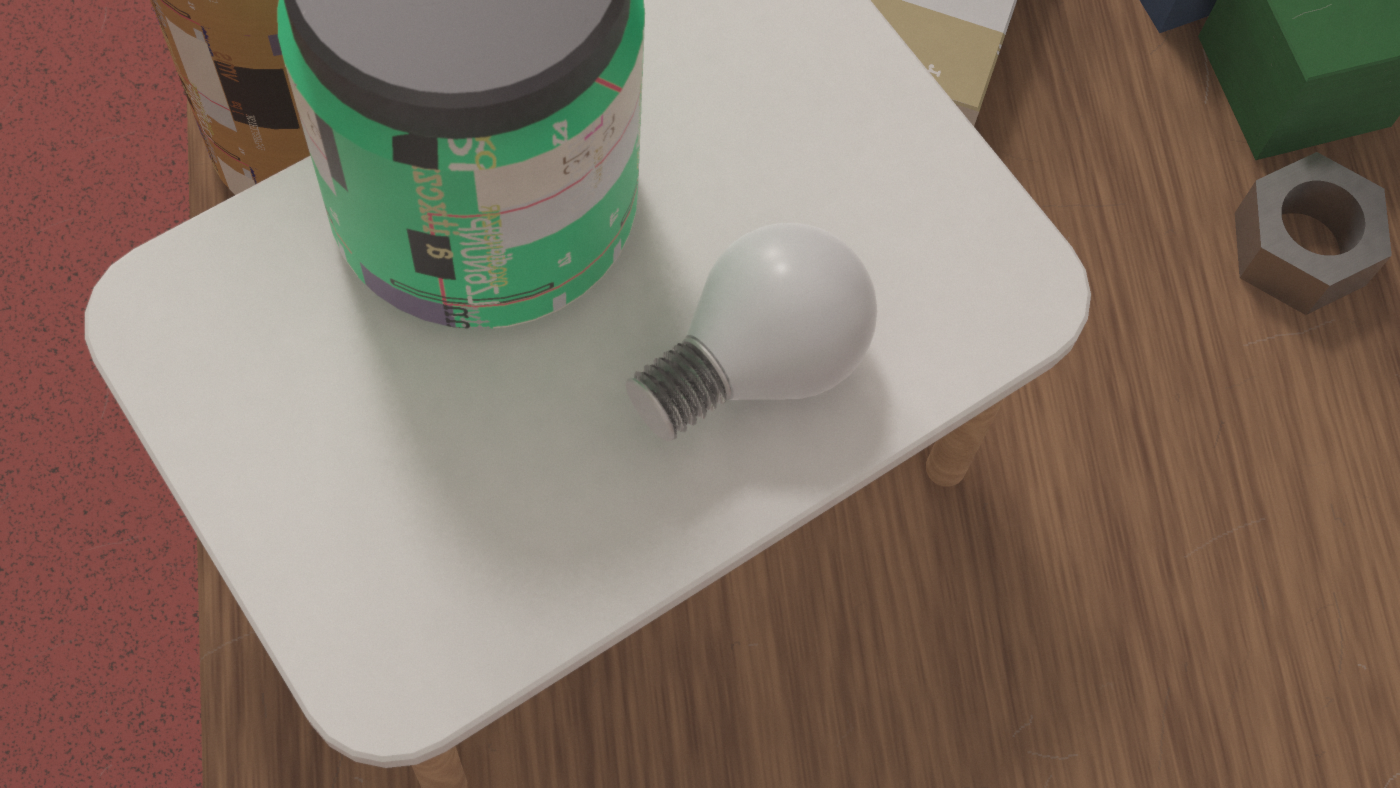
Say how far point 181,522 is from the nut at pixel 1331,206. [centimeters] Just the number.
86.8
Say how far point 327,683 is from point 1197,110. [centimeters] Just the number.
33.7
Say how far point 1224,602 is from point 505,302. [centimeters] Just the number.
23.4
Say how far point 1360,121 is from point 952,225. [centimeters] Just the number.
19.8
